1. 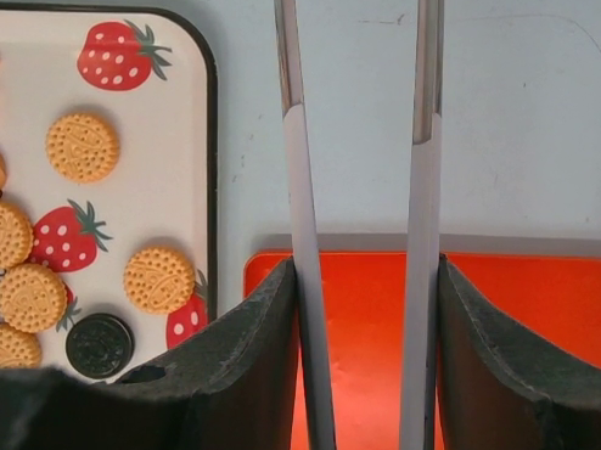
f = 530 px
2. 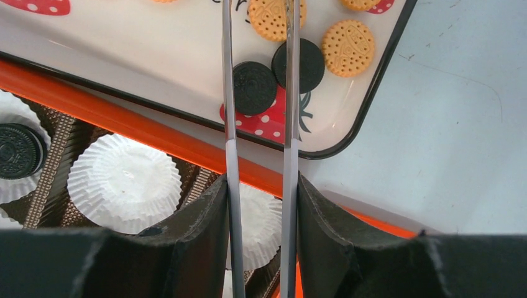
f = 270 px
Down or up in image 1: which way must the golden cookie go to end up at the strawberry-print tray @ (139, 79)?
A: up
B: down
A
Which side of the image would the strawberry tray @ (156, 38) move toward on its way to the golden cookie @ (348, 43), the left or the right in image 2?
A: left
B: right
B
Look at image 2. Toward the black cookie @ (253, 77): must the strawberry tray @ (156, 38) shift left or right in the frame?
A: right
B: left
A
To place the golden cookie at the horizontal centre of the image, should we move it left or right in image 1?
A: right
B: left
A
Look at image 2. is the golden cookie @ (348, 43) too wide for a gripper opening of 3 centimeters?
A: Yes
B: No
A
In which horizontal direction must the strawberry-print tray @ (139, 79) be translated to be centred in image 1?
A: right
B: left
A
